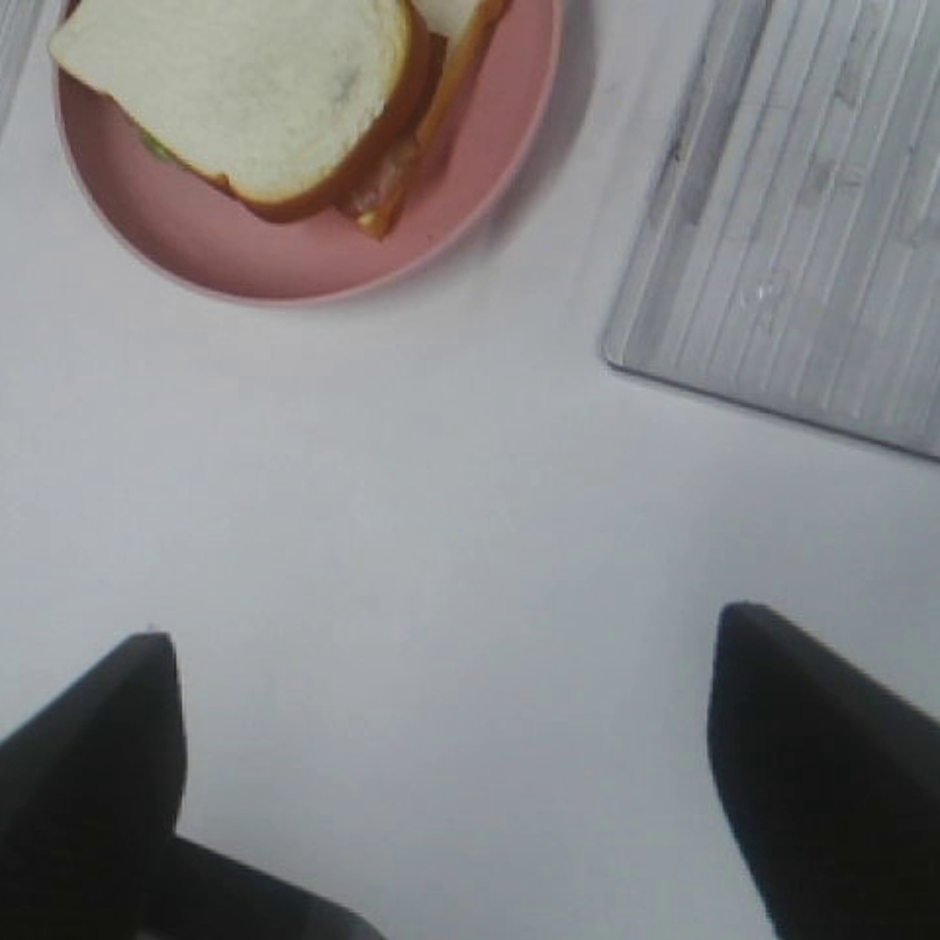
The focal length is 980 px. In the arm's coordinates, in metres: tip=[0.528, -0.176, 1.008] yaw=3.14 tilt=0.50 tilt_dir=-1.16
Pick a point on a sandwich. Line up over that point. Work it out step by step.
Sandwich: pixel (259, 81)
Spot straight below the gripper: (557, 576)
Offset right in the image ≈ -0.102 m
Offset up in the image ≈ 0.178 m
Image right, in the arm's axes = (cos(yaw), sin(yaw)) = (cos(3.14), sin(3.14)) = (-1.000, 0.002)
Image up, in the arm's axes = (-sin(yaw), cos(yaw)) = (-0.002, -1.000)
Move = offset right × image right + offset up × image up = -0.102 × (-1.000, 0.002) + 0.178 × (-0.002, -1.000) = (0.102, -0.178) m
Target = tip + move = (0.528, -0.176) + (0.102, -0.178) = (0.630, -0.354) m
Distance to move = √(0.102² + (-0.178)²) = 0.205 m
Lined up already (within 0.02 m)? 0.205 ≥ 0.02, so no
